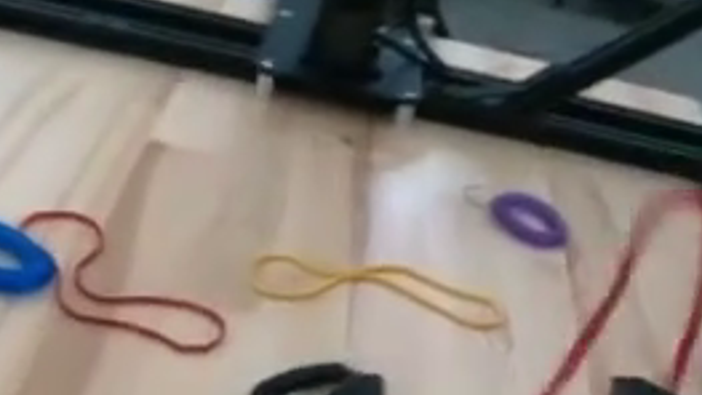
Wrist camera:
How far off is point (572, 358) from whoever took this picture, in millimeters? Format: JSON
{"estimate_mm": 464}
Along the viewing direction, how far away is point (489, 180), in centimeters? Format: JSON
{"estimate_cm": 62.0}
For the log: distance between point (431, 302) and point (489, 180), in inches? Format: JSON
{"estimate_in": 6.4}
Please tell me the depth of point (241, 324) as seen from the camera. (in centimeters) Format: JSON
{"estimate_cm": 44.0}
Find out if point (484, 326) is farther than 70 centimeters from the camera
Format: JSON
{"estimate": false}
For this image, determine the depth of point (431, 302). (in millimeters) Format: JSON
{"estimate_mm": 485}
